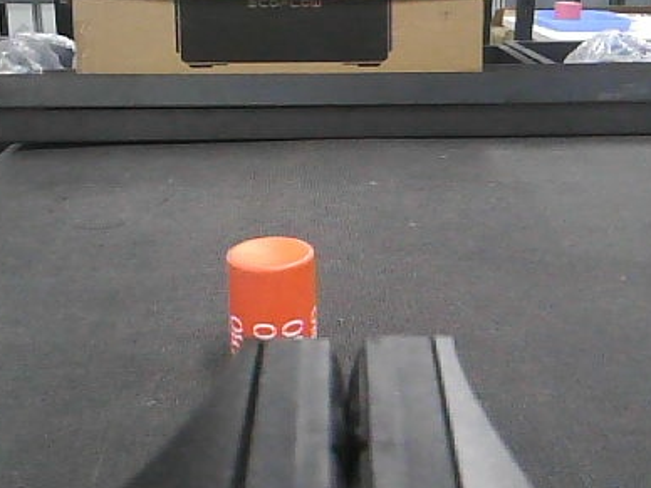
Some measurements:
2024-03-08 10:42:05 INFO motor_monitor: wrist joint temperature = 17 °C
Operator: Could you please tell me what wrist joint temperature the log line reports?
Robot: The log line reports a wrist joint temperature of 17 °C.
Operator: What's farther from the viewpoint: the spot at pixel [421, 262] or the orange cylinder seen at [272, 292]?
Robot: the spot at pixel [421, 262]
Operator: How do the spot at pixel [103, 222] and the spot at pixel [39, 52] compare, which is closer to the camera?
Robot: the spot at pixel [103, 222]
Operator: In the actual world, the spot at pixel [47, 250] is how far from the spot at pixel [103, 222], in millimetres?
Robot: approximately 63 mm
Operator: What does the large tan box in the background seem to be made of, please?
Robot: It seems to be made of cardboard.
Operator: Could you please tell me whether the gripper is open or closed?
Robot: The gripper appears to be closed or very nearly closed.
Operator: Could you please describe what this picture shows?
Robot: A dark gripper reaches over a dark grey surface toward an upright orange cylinder with white markings, with a cardboard box in the background.
